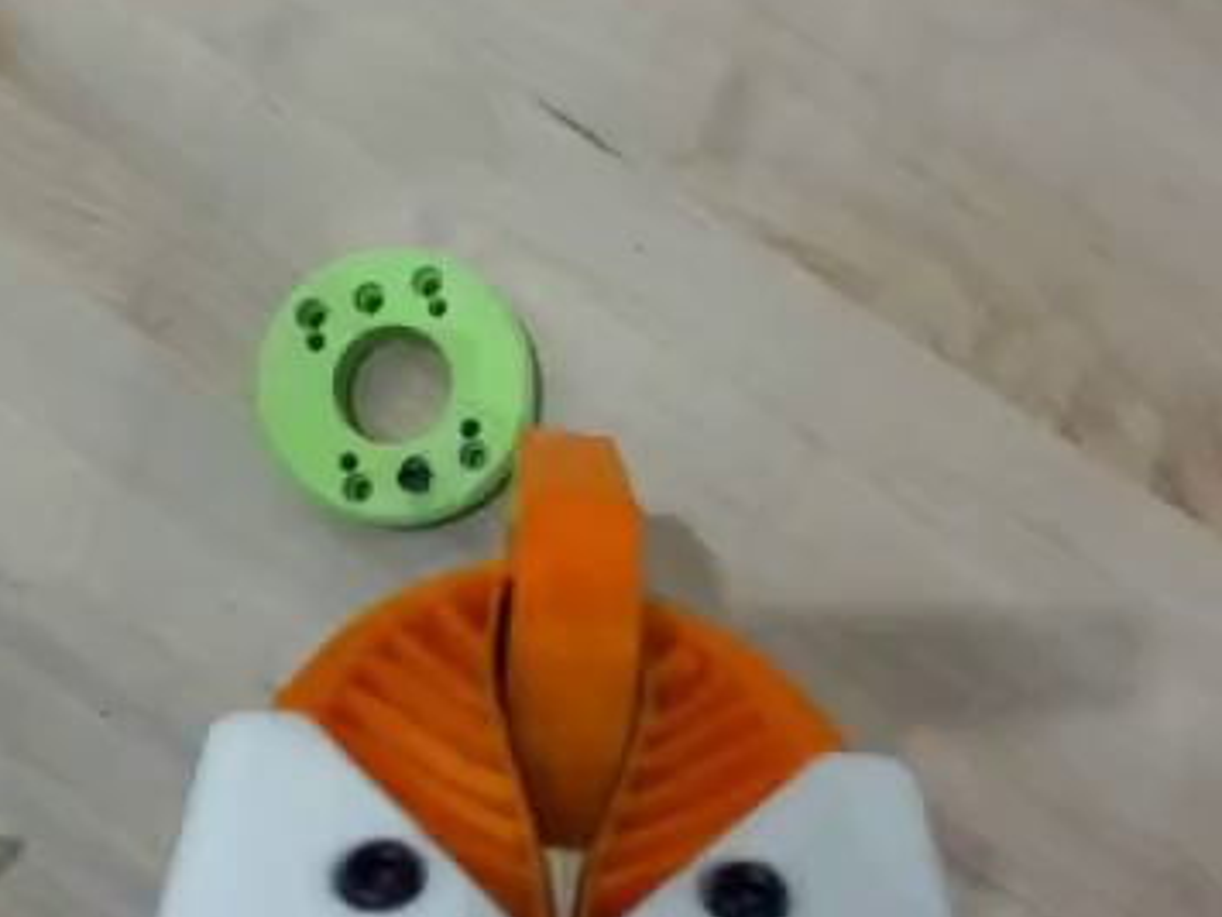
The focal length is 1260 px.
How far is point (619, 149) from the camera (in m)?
0.413
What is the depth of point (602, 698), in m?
0.180
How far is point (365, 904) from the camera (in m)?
0.144
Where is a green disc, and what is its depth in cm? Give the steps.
Pixel: (393, 293)
Endpoints: (396, 248), (396, 523)
Size in the image = 523 − 248 = 275 px
Physical size ≈ 8.7 cm
Depth = focal length × physical size / size in the image = 1260 × 8.7 / 275 = 39.9 cm
